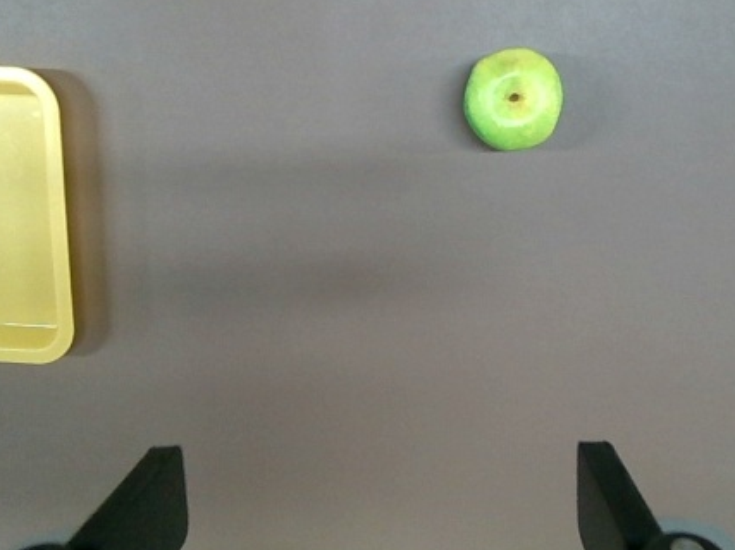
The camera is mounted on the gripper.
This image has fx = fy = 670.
How big is the sideways gap from the hand to the apple located at (515,90), and which way? I need it in cm. No need to be exact.
Answer:
8 right
up/down in my cam frame to face the apple located at (515,90)
Answer:
up
Advance the TCP 60 centimetres along its approach direction: would it remain short of the apple located at (515,90)? Return a boolean.
Answer:
False
